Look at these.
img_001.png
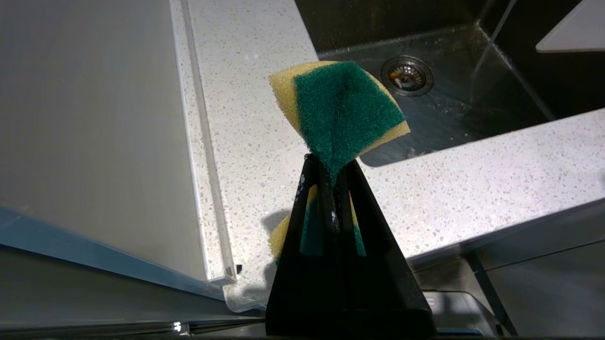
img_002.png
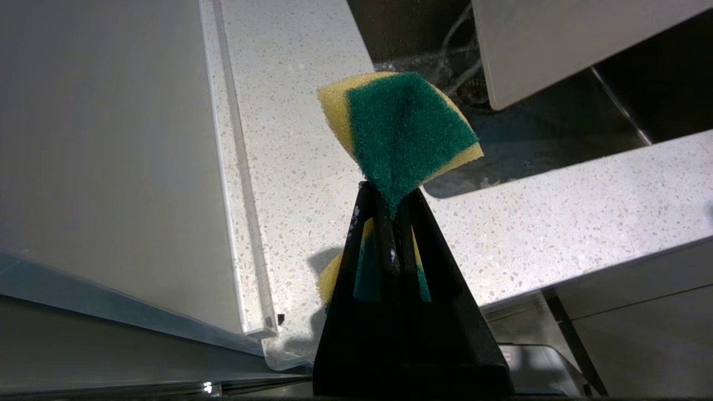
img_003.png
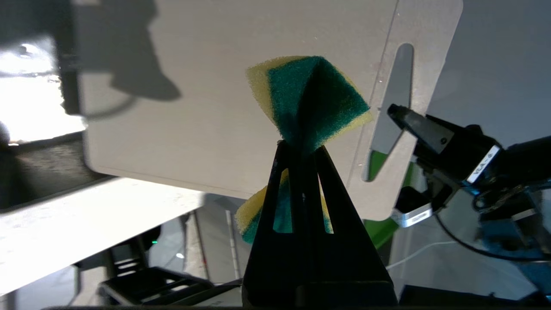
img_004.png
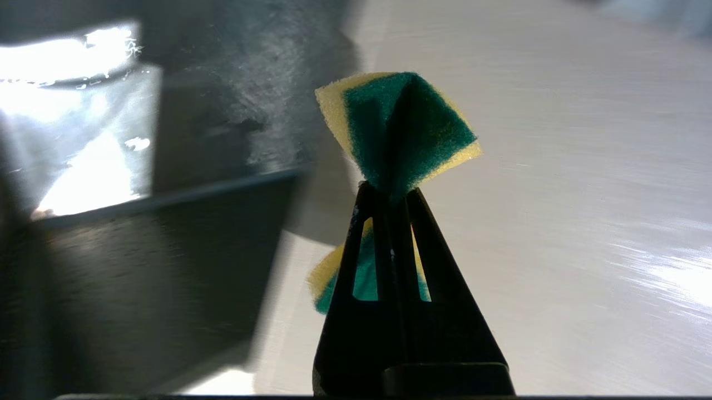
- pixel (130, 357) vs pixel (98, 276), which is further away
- pixel (98, 276)
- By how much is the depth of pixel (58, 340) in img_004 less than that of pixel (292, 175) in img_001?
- 0.095 m
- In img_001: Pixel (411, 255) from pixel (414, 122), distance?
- about 0.389 m
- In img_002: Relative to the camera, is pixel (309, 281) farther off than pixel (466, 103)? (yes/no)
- no
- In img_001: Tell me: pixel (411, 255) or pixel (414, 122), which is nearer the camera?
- pixel (411, 255)
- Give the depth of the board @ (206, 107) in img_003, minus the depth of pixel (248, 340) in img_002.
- 0.042 m
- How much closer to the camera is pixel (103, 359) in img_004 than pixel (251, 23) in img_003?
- 0.060 m
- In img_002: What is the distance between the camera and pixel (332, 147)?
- about 0.357 m
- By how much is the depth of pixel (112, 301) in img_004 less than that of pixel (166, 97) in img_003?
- 0.049 m
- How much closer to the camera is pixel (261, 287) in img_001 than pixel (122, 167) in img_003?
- 0.053 m
